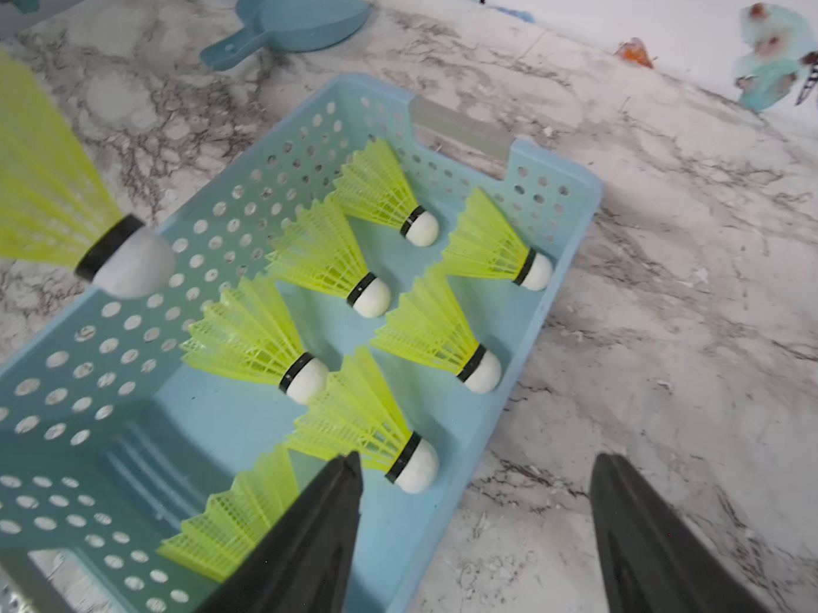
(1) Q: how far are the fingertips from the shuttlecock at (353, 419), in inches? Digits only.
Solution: 5.1
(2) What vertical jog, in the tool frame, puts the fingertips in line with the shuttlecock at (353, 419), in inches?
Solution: down: 2.9
